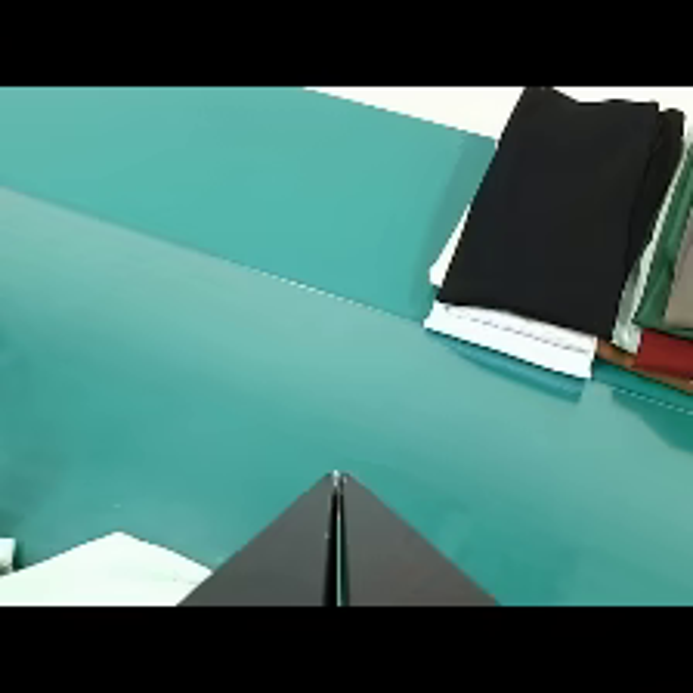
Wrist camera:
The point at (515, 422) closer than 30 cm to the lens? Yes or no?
No.

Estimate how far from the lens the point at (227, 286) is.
Its depth is about 80.6 cm.

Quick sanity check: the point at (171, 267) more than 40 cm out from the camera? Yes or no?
Yes.

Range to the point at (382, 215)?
It's 86.7 cm away.

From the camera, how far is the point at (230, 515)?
The depth is 65.6 cm.

